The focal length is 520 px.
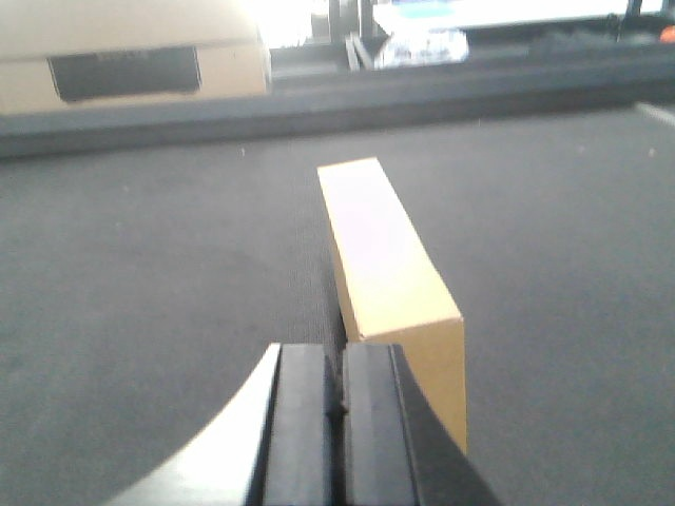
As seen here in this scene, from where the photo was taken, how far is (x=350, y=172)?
450mm

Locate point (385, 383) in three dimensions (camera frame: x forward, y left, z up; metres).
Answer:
(0.105, -0.012, -0.031)

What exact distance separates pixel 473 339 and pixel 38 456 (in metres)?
0.36

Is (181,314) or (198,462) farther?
(181,314)

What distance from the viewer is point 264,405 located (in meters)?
0.10

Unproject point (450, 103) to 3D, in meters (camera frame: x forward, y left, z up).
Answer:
(0.949, -0.223, 0.228)

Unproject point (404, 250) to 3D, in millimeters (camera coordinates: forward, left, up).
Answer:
(328, -49, -12)

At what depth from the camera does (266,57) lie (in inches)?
37.55

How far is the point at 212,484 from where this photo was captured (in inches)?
3.05

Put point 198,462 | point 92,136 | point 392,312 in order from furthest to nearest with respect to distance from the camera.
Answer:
point 92,136 → point 392,312 → point 198,462

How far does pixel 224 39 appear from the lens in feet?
2.94

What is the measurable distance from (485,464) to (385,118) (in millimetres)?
693

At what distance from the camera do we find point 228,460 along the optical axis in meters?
0.08

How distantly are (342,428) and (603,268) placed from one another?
532 mm

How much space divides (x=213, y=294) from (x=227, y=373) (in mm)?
120

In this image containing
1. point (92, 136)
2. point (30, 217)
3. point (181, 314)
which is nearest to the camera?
point (181, 314)

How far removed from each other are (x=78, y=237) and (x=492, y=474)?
56.7 cm

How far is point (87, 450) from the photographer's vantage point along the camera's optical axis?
39.9cm

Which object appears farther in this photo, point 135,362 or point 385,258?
point 135,362

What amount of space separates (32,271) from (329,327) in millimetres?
374

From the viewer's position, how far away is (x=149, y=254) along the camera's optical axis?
637mm

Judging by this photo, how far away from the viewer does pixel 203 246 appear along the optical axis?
645 millimetres

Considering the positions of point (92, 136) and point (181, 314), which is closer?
point (181, 314)
